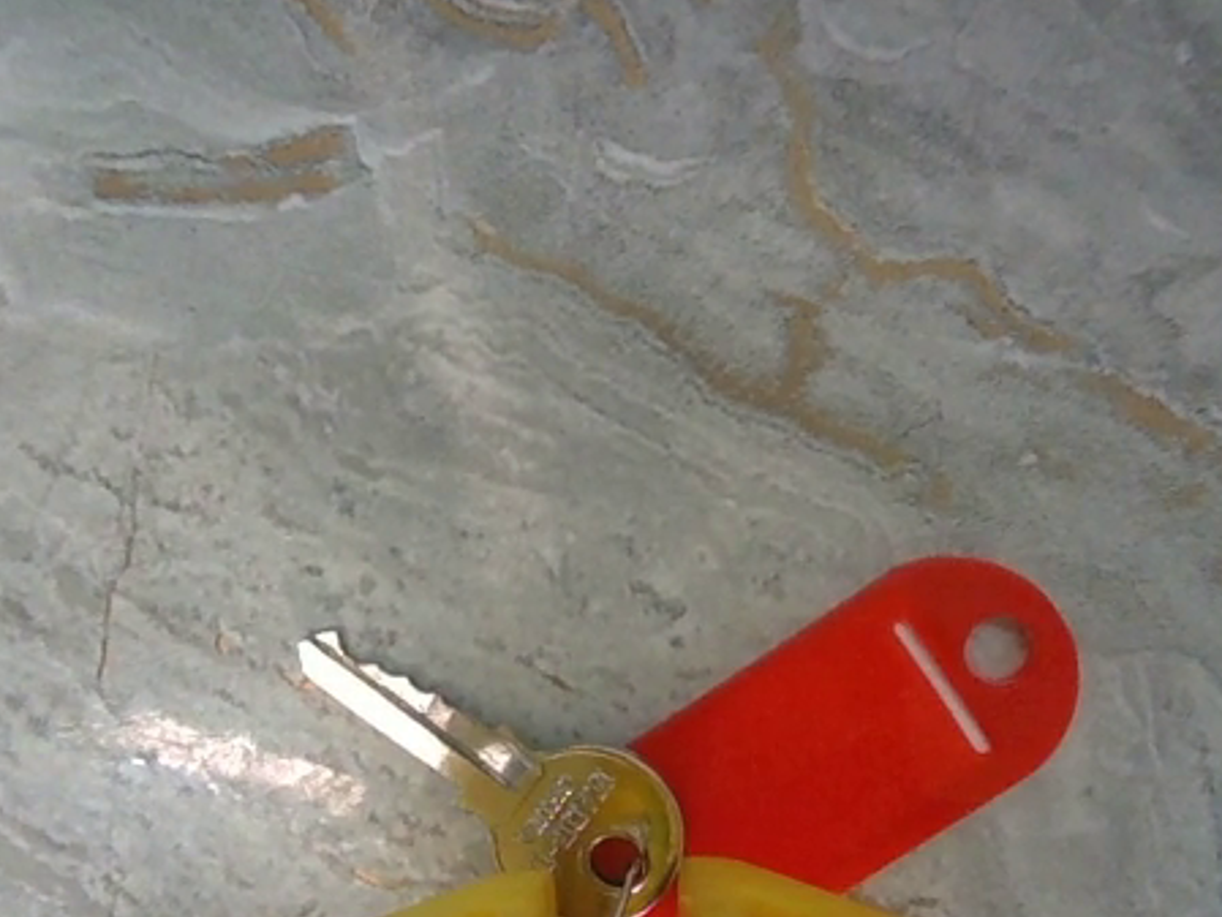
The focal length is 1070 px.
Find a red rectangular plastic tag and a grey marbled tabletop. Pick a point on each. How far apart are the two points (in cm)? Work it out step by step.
Red rectangular plastic tag: pixel (861, 727), depth ≈ 9.7 cm
Grey marbled tabletop: pixel (551, 189), depth ≈ 9.2 cm
Difference in the image plane ≈ 5.5 cm
Depth difference = 9.7 - 9.2 = 0.5 cm
Total distance = √(difference in the image plane² + depth difference²) = √(5.5² + 0.5²) = 5.5 cm
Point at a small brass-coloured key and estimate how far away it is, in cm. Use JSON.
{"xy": [551, 798], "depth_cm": 9.8}
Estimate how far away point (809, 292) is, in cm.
9.2
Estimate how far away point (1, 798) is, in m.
0.102
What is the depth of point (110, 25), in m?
0.091
